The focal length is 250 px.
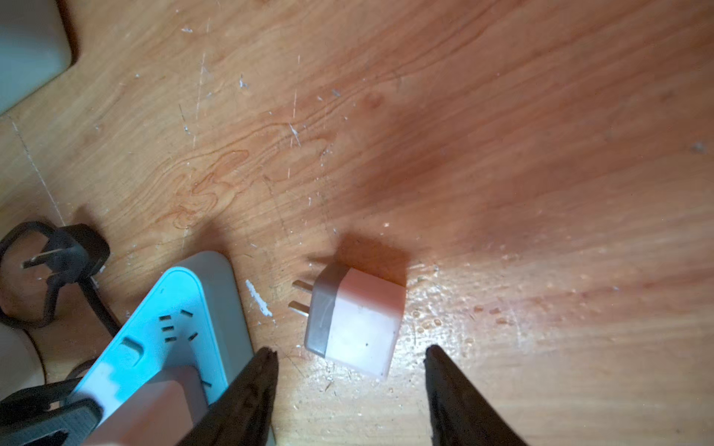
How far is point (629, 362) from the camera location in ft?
0.362

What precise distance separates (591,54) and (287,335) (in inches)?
7.94

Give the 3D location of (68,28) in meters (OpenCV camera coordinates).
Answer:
(-0.204, -0.128, 0.182)

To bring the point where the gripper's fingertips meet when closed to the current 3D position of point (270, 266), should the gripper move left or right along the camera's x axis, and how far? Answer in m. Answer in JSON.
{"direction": "left", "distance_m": 0.051}

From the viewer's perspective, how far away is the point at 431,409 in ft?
0.294

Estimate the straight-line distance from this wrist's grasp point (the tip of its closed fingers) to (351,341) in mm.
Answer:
27

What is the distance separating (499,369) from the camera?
0.128m

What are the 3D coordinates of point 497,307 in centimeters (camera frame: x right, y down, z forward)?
(7.3, 4.1, 12.3)

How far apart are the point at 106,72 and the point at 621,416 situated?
354 millimetres

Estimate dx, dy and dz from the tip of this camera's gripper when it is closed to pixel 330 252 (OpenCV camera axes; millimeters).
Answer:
(-12, -32, 51)

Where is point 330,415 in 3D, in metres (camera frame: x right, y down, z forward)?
(-0.013, 0.122, 0.166)

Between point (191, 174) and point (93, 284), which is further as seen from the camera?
point (93, 284)

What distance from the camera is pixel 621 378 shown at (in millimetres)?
112

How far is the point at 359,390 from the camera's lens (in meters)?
0.156

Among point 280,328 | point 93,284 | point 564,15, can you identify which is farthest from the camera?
point 93,284

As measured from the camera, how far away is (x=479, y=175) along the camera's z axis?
11.6cm

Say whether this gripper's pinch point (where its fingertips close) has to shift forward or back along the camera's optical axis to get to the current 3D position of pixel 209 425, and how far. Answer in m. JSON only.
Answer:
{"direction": "back", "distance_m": 0.034}

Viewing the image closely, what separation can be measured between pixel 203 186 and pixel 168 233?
50mm

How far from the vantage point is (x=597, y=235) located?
0.107 meters

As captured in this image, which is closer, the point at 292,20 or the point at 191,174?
the point at 292,20

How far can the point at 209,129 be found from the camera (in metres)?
0.158

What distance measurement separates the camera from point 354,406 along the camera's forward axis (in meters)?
0.159

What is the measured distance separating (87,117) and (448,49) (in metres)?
0.257

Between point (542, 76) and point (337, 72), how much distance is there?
9.1cm

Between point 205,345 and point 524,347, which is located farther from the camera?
point 205,345

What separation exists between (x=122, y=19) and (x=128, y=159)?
3.38 inches

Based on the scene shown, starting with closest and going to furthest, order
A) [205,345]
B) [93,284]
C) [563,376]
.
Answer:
[563,376] < [205,345] < [93,284]
